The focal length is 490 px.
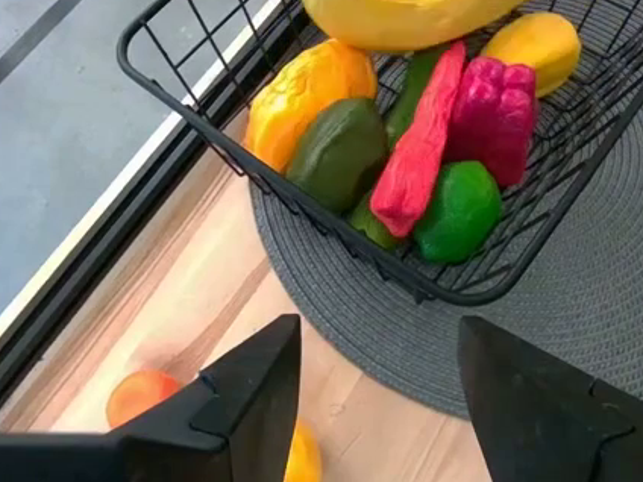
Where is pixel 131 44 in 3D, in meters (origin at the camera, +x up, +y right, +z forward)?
(0.595, -0.575, 1.524)

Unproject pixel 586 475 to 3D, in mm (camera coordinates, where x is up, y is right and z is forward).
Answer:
(-30, 34, 59)

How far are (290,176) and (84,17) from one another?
1643 millimetres

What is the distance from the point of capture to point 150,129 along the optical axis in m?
1.419

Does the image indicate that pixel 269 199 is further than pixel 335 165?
Yes

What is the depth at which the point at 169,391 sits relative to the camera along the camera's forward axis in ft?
0.945

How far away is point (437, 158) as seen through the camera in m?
0.276

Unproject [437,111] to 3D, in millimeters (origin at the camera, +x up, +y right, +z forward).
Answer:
(76, 68, 287)

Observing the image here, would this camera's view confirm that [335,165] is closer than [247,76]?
Yes

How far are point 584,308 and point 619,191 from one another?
0.280 ft

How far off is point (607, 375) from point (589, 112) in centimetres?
17.9

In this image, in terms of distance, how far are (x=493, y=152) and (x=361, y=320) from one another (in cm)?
12.9

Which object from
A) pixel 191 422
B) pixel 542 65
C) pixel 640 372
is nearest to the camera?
pixel 191 422

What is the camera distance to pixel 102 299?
335mm

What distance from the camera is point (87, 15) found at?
1.599 m

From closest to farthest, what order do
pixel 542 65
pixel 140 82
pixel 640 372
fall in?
pixel 140 82 < pixel 640 372 < pixel 542 65

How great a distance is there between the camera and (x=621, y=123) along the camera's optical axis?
0.219 meters

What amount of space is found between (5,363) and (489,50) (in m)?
0.370

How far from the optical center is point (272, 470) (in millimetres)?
79

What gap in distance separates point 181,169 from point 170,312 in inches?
4.09

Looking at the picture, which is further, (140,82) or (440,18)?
(440,18)

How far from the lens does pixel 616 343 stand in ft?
0.928

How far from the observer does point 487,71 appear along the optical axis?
28.0 centimetres
